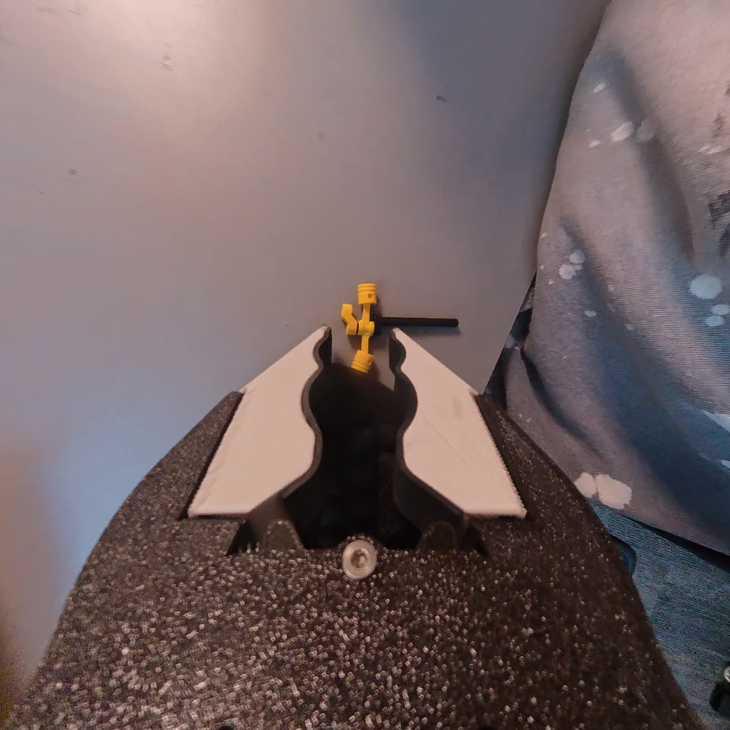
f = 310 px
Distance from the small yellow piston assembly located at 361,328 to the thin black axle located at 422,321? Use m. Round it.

Estimated: 0.03 m.

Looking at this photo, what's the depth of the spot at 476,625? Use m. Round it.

Around 0.04 m.

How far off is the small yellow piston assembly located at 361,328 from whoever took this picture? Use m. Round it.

0.16 m from the camera.

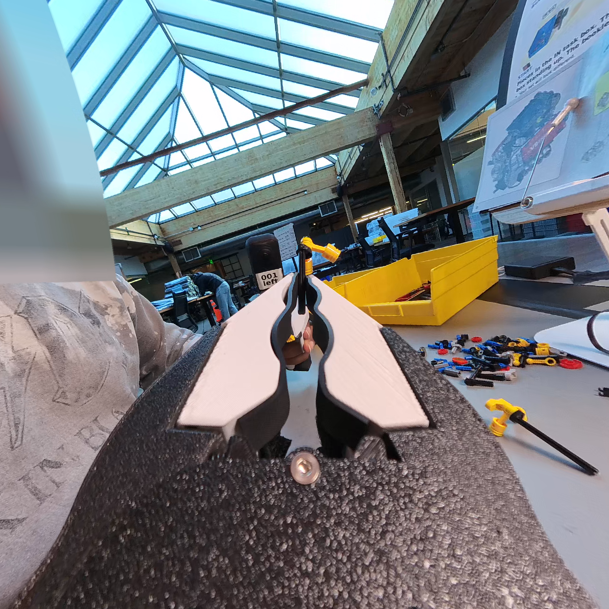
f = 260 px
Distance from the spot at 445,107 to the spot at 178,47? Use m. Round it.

Estimated: 5.05 m.

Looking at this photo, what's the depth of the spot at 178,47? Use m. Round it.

Around 4.56 m.

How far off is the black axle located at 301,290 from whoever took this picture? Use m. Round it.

0.14 m from the camera.

